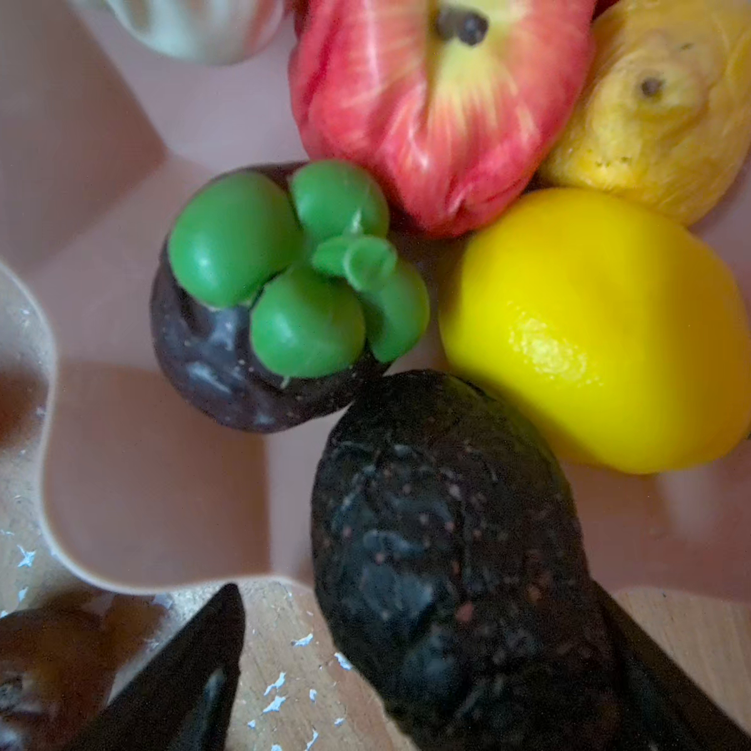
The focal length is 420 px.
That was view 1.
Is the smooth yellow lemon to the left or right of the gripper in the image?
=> right
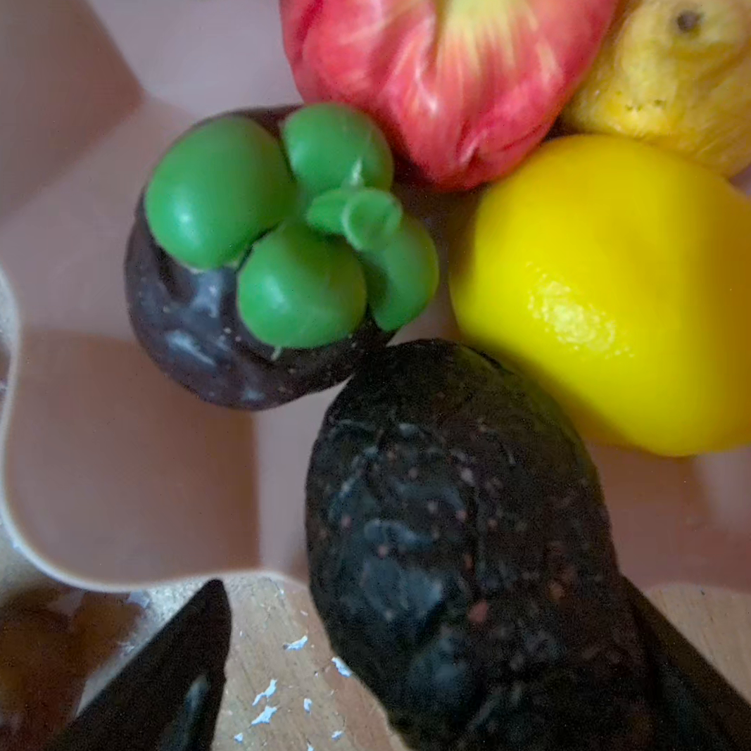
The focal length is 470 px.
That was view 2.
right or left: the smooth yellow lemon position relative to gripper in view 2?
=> right
